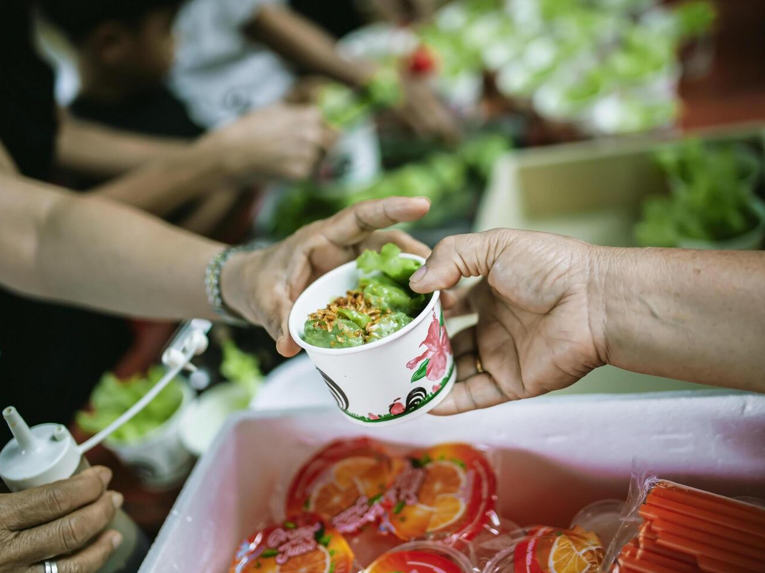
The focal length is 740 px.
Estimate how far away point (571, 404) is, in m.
0.455
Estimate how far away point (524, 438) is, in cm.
47.1
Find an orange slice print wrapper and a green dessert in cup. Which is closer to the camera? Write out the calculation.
Orange slice print wrapper: pixel (344, 484), depth ~ 48.1 cm
Green dessert in cup: pixel (368, 303), depth ~ 43.7 cm
Compare the depths: 43.7 < 48.1
Answer: green dessert in cup
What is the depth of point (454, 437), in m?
0.487
